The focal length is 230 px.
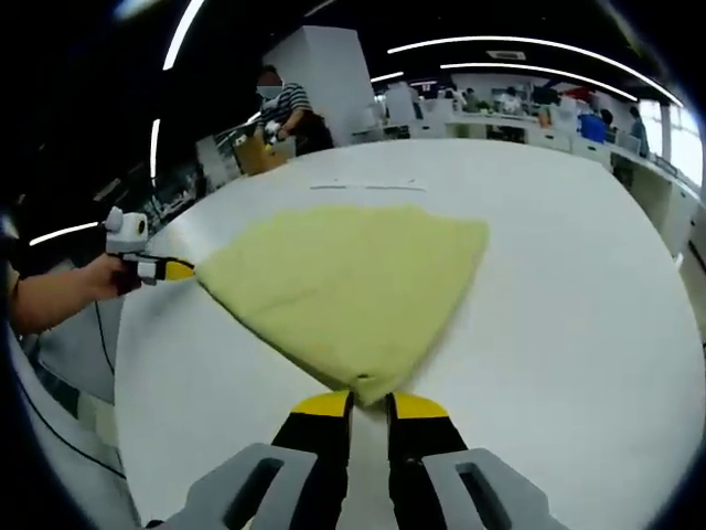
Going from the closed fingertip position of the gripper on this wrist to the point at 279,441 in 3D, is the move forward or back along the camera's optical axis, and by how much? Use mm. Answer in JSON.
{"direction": "back", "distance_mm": 67}

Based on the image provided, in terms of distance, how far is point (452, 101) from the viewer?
1.54 meters

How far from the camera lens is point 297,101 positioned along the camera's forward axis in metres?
1.21

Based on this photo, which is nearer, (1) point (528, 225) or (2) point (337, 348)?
(2) point (337, 348)

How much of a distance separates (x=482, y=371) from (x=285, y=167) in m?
1.18

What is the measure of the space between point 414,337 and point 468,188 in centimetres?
28.6

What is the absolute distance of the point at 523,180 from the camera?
1.010 feet

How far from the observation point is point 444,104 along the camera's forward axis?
63.20 inches

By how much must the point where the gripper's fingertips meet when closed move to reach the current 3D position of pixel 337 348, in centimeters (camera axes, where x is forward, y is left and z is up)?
(1.1, 2.7, 1.4)

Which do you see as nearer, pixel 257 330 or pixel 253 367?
pixel 253 367

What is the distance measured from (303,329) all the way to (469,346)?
4.32 inches

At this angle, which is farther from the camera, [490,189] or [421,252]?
[490,189]

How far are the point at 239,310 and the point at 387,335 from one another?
0.473ft

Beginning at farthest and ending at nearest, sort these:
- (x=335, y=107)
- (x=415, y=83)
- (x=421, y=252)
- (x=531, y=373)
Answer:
(x=415, y=83), (x=335, y=107), (x=421, y=252), (x=531, y=373)

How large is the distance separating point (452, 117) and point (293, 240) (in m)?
2.20

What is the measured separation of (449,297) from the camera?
0.15 metres

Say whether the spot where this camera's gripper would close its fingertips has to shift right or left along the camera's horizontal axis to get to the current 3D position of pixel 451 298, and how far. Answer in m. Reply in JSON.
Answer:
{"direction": "right", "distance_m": 0.050}

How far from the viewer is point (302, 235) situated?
292mm

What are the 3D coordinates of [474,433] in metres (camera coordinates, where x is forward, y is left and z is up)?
(0.089, -0.056, -0.077)

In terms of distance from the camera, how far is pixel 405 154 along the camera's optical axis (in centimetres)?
59.1

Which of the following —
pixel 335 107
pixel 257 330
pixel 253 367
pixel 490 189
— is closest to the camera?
pixel 253 367

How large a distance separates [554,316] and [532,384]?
0.189 ft

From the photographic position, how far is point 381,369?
12.0 cm

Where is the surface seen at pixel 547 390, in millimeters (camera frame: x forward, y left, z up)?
(90, -104, -62)

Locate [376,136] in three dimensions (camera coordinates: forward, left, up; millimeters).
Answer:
(2523, -171, 1801)

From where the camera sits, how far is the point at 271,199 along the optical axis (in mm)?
548

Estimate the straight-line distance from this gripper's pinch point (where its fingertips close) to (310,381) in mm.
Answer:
43
